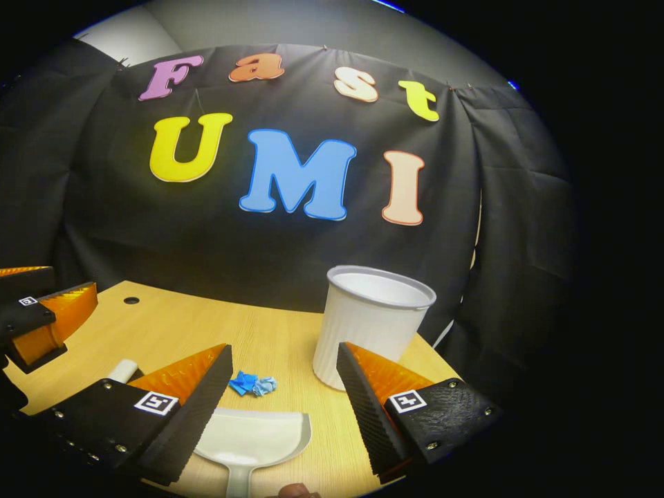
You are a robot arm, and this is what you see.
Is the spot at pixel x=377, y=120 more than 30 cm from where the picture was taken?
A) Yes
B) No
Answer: A
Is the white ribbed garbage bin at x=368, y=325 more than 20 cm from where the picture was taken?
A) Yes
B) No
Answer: A
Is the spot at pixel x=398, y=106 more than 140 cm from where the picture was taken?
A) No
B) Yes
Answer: A
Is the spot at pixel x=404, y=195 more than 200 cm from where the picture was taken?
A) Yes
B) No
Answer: B
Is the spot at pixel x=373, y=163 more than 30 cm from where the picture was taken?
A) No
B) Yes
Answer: B
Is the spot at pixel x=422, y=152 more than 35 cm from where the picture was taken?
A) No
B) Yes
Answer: B
